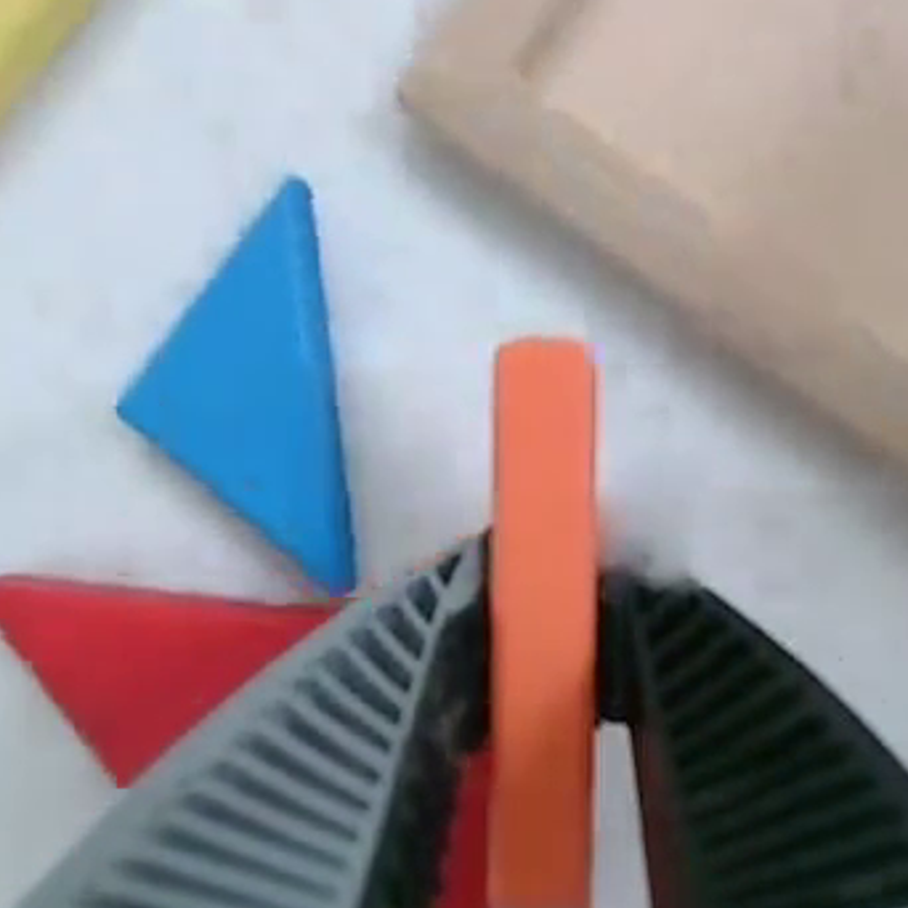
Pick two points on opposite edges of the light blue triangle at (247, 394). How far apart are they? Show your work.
Actual span ~ 2.7 cm
Edge pixels: (117, 410), (336, 384)
Span in the image = sqrt((336 - 117)**2 + (410 - 384)**2) = 221 px
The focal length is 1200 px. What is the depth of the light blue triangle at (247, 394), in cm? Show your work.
Depth = focal length * actual span / span in the image = 1200 * 2.7 / 221 = 14.7 cm
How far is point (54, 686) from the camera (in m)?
0.142
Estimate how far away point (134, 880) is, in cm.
8.0
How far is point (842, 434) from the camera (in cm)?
14.6
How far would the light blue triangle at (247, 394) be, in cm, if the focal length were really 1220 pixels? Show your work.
Depth = focal length * actual span / span in the image = 1220 * 2.7 / 221 = 14.9 cm
